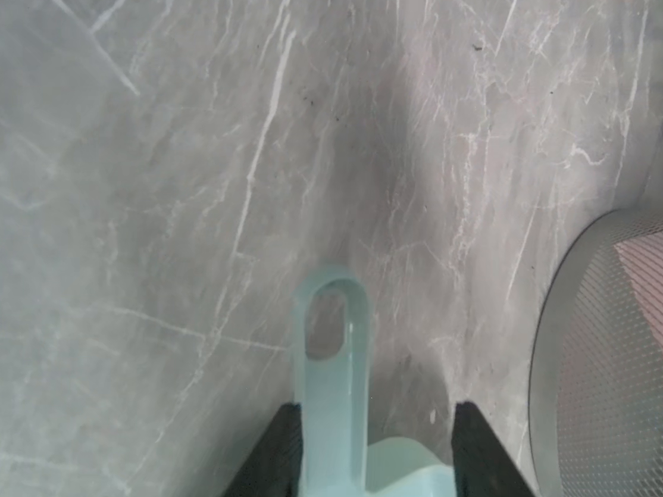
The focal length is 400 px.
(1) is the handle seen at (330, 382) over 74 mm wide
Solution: No.
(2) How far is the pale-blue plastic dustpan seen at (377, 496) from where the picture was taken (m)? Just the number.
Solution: 0.160
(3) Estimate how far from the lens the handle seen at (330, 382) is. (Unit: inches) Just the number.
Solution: 6.3
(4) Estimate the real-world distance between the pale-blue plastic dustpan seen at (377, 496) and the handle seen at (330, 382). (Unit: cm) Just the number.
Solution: 4.7
